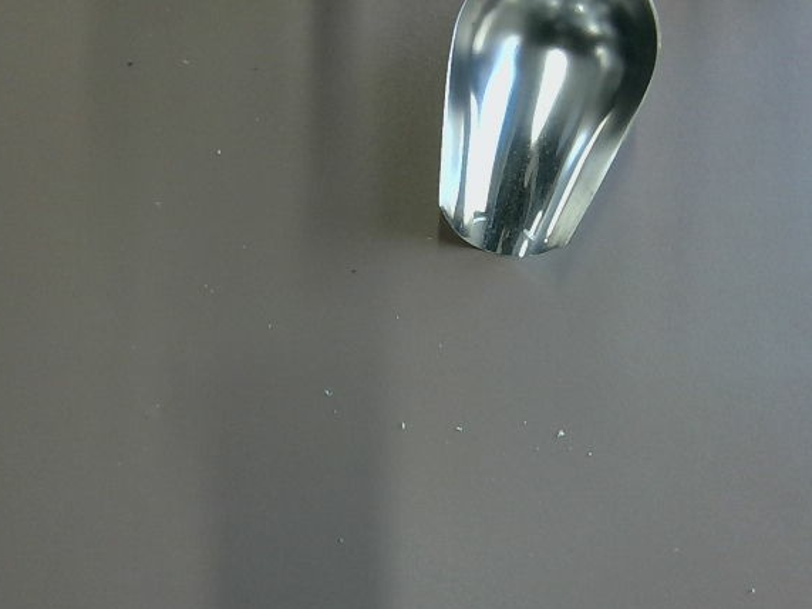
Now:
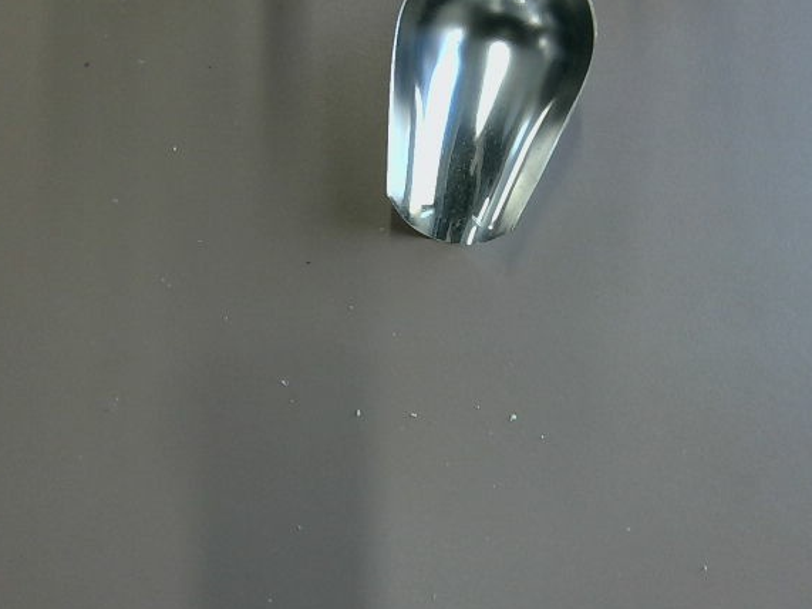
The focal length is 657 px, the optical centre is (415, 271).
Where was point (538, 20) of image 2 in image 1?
[596, 29]
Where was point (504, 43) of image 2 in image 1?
[561, 52]
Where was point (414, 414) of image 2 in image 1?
[459, 428]
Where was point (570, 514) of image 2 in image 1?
[617, 533]
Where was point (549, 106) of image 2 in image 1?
[607, 117]
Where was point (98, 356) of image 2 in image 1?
[139, 361]
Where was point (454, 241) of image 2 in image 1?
[505, 253]
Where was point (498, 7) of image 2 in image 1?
[556, 15]
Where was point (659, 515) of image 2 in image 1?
[707, 536]
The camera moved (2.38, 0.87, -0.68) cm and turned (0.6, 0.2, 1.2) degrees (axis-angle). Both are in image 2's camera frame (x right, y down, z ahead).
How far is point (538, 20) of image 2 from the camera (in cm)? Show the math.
Same point in image 1: (596, 29)
Lens distortion: small
Corrected for the turn = (596, 29) rotated by (-0.6, -0.2, -1.2) degrees = (588, 33)
Parallax in x = 588 − 538 = 50 px
Pixels from centre = 588 − 415 = 173 px
Depth = (focal length × move right − pixels from centre × move ahead) / parallax = (657 × 2.38 − 173 × (-0.68)) / 50 = (1563.66 − (-117.64)) / 50 = 1681.3 / 50 = 33.6 cm
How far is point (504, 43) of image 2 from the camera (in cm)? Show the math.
Same point in image 1: (561, 52)
Lens distortion: small
Corrected for the turn = (561, 52) rotated by (-0.6, -0.2, -1.2) degrees = (554, 57)
Parallax in x = 554 − 504 = 50 px
Pixels from centre = 554 − 415 = 139 px
Depth = (focal length × move right − pixels from centre × move ahead) / parallax = (657 × 2.38 − 139 × (-0.68)) / 50 = (1563.66 − (-94.52)) / 50 = 1658.18 / 50 = 33.2 cm
